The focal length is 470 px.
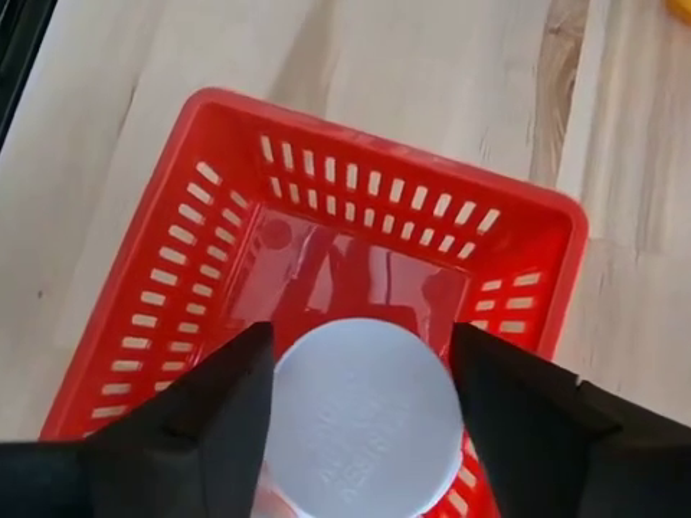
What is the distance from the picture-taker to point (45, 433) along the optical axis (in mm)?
116

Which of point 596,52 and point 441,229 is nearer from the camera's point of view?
point 441,229

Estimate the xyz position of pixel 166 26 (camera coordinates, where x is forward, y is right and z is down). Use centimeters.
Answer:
(19.8, -7.8, -10.1)

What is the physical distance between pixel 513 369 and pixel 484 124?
0.129m

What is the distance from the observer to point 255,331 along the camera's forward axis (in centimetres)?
10.0

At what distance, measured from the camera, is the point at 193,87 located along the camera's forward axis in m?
0.193

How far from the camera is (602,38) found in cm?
19.0

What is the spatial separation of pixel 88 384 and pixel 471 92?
0.555ft

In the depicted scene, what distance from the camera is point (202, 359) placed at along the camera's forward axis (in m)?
0.172

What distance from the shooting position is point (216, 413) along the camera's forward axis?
6.5cm

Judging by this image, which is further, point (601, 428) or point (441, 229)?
point (441, 229)

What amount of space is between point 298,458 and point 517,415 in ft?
0.119

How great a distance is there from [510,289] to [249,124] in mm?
92

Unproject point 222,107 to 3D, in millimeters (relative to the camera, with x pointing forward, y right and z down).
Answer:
(130, -35, -43)

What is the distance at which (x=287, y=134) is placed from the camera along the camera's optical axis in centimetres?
13.3

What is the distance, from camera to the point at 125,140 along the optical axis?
19.0cm

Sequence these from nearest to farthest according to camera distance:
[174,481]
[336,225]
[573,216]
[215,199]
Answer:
1. [174,481]
2. [573,216]
3. [215,199]
4. [336,225]

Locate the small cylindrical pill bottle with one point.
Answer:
[363,419]
